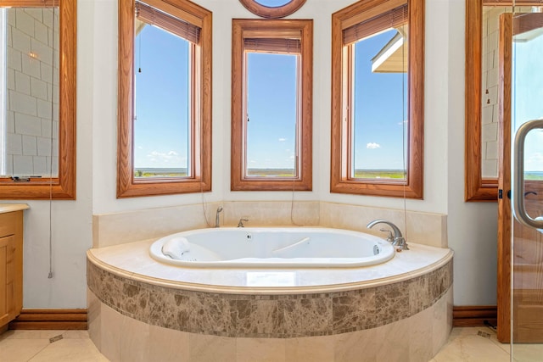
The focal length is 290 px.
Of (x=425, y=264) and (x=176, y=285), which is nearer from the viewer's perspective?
(x=176, y=285)

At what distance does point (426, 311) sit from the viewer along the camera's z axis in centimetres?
146

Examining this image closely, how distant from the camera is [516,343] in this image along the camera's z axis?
112cm

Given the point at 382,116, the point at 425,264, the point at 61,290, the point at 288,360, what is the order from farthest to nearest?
the point at 382,116
the point at 61,290
the point at 425,264
the point at 288,360

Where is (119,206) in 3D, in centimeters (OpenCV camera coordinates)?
(-103, 17, 196)

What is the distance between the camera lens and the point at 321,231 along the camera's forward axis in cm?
225

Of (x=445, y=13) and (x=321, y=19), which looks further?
(x=321, y=19)

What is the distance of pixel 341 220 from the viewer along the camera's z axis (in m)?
2.40

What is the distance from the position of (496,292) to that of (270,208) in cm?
169

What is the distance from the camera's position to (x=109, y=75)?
1895 millimetres

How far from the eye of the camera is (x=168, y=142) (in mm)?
2416

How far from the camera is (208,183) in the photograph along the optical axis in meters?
2.45

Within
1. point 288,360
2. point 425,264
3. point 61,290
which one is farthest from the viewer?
point 61,290

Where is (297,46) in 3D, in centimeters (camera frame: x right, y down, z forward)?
(23, -122, 261)

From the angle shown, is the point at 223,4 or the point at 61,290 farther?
the point at 223,4

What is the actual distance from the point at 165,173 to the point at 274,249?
1.09m

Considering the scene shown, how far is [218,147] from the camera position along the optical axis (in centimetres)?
251

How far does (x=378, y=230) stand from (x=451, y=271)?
0.52m

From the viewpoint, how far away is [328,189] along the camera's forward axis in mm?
2531

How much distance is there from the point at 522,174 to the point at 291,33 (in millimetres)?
2211

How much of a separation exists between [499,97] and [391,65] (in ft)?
2.68

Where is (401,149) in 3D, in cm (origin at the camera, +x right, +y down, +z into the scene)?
(102, -25, 227)

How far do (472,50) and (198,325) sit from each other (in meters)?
2.28
